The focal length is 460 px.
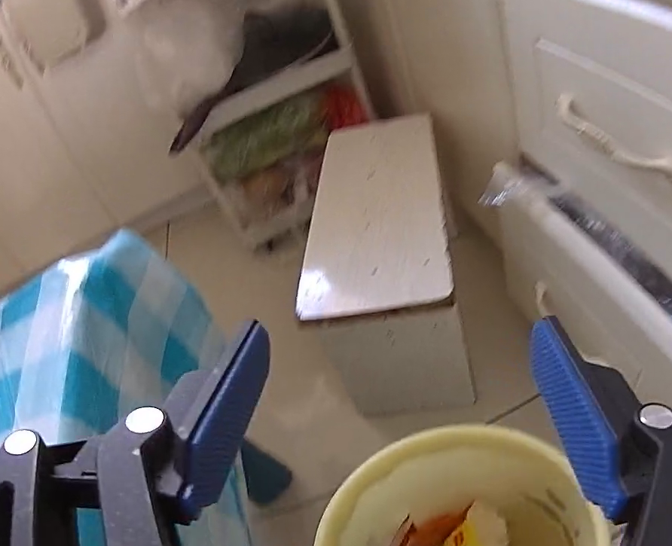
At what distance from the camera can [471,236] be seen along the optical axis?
2.756ft

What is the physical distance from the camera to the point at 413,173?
0.598 metres

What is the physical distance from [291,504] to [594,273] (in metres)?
0.512

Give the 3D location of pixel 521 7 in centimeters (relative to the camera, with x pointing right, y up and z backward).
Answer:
(15.8, 23.0, -33.3)

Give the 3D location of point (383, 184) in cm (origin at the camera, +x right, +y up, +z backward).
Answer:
(6.2, 11.6, -60.0)

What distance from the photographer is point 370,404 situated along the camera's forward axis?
64.8cm

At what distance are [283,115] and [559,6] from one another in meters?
0.642

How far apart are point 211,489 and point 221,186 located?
87.1 cm

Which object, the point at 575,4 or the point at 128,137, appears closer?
the point at 575,4

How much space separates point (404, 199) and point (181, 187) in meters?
0.745

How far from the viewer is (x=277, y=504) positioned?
2.032 feet

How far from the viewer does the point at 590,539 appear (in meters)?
0.268

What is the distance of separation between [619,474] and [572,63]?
347mm

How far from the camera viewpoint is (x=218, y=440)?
0.084 meters

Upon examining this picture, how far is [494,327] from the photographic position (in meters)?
0.695

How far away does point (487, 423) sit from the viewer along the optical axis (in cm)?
60.1

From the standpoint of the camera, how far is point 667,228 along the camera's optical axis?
28.3 centimetres

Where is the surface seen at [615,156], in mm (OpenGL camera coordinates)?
(199, 80, -282)

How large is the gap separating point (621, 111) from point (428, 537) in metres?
0.456

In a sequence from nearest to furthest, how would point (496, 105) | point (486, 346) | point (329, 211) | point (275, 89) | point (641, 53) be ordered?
point (641, 53), point (496, 105), point (329, 211), point (486, 346), point (275, 89)

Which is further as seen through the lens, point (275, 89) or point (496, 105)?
point (275, 89)

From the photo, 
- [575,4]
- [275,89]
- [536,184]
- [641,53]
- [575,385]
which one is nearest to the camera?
[575,385]
